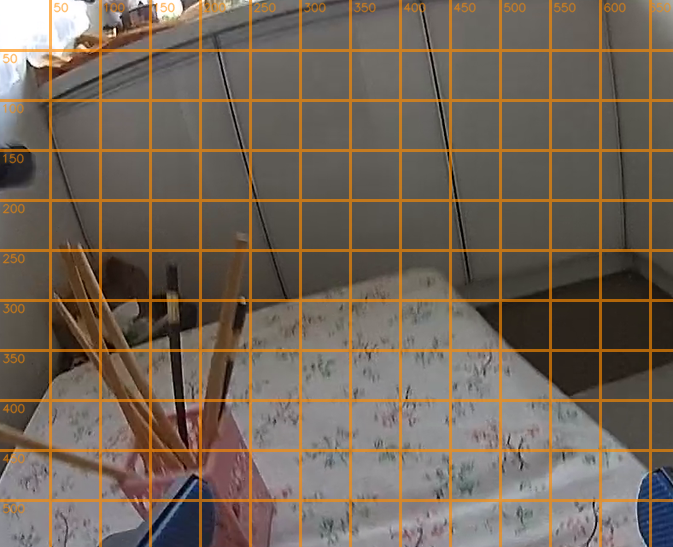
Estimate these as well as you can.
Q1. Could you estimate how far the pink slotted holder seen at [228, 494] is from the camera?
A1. Around 307 millimetres

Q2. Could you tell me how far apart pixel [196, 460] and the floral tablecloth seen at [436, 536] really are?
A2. Around 169 millimetres

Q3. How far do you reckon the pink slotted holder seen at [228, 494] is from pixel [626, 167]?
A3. Around 1093 millimetres

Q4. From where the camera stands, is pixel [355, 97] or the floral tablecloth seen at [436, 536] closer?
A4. The floral tablecloth seen at [436, 536]

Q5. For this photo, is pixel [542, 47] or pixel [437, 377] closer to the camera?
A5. Pixel [437, 377]

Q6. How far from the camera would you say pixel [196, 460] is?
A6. Around 332 millimetres

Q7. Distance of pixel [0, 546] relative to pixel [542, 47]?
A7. Around 1188 millimetres

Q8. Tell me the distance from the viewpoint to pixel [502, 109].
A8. Around 1009 millimetres

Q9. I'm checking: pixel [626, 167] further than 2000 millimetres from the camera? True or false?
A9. False

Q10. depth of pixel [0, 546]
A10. Around 386 millimetres

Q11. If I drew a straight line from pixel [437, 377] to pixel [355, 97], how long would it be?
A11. Around 682 millimetres

